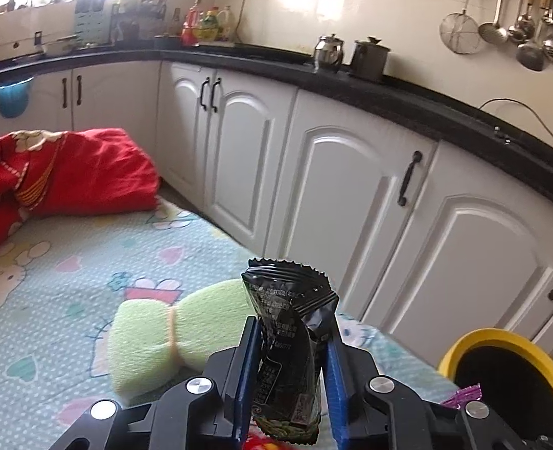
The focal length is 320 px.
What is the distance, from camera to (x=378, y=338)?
27.4 cm

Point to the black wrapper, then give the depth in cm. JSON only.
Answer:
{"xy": [290, 351], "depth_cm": 10.2}

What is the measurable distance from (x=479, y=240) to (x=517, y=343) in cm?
24.1

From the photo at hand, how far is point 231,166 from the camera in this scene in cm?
107.5

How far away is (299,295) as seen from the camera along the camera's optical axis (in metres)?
0.106

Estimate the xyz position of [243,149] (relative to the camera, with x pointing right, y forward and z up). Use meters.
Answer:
(-0.107, 1.003, 0.247)

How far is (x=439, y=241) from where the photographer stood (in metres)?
0.605

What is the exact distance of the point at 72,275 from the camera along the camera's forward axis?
269mm

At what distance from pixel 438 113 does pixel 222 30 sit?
147.6 cm

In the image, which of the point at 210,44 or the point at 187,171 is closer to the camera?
the point at 210,44

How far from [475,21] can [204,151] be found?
1.134 m

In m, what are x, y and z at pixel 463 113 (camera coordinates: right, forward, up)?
(0.654, 0.925, 0.408)

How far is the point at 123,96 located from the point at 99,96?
11.5 cm

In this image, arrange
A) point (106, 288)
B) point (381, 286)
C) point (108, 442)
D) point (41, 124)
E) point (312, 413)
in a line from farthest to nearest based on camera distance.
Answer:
point (41, 124)
point (381, 286)
point (106, 288)
point (312, 413)
point (108, 442)

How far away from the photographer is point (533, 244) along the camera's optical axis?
1.482ft

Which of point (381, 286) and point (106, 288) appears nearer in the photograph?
point (106, 288)

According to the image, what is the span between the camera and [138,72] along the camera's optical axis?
1187 mm

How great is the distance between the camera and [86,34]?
1.250m
